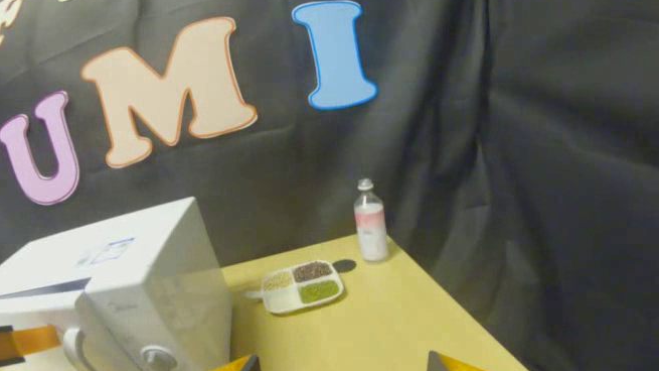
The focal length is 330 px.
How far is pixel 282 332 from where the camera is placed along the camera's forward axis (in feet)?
1.527

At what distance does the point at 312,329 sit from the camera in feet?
1.518

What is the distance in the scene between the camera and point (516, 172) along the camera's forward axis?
27.93 inches

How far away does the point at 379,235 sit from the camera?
61.1cm

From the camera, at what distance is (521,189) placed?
0.702 meters

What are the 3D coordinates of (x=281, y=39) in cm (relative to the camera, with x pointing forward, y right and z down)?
(63.8, -10.6, -36.8)

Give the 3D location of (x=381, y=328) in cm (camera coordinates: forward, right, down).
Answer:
(43.5, 7.9, 24.2)

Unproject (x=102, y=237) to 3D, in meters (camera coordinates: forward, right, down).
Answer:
(0.377, -0.332, 0.072)

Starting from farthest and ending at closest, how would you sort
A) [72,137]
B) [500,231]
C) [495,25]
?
1. [500,231]
2. [495,25]
3. [72,137]

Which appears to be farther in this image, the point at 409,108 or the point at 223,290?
the point at 409,108

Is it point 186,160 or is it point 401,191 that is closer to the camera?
point 186,160

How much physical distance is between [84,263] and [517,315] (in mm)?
1022

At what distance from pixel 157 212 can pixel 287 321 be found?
297mm

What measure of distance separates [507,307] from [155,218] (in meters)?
0.951

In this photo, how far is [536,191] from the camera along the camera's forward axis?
654 mm

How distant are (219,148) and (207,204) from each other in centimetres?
14.3

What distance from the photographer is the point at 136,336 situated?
0.257m

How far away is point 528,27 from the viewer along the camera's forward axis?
1.854 feet

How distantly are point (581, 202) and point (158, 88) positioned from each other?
94.4 cm

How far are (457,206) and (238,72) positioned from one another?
66.6cm

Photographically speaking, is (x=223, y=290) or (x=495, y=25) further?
(x=495, y=25)

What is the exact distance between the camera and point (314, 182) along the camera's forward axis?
73.3cm

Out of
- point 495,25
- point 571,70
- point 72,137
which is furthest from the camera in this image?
point 495,25
